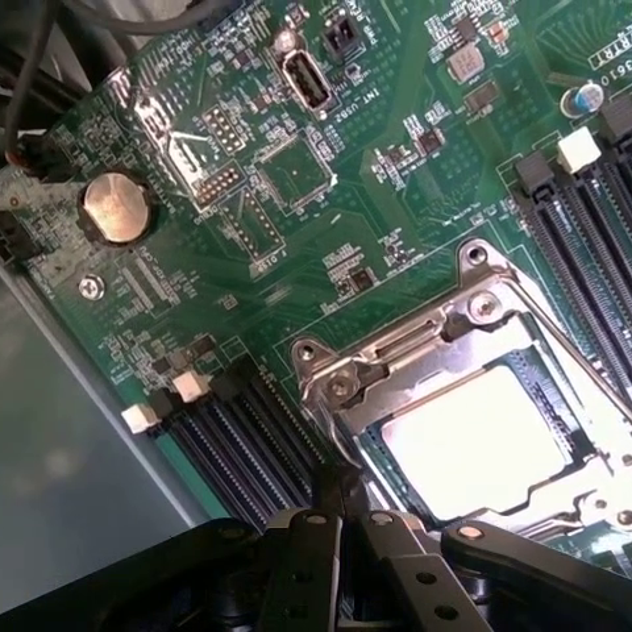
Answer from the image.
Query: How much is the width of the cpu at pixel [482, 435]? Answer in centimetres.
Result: It measures about 4.2 cm.
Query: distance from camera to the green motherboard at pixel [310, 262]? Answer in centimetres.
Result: Maybe 15.0 cm.
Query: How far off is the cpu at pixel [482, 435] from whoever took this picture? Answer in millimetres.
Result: About 149 mm.
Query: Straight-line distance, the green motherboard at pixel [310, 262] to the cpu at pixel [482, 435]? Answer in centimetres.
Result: Looks like 7.0 cm.
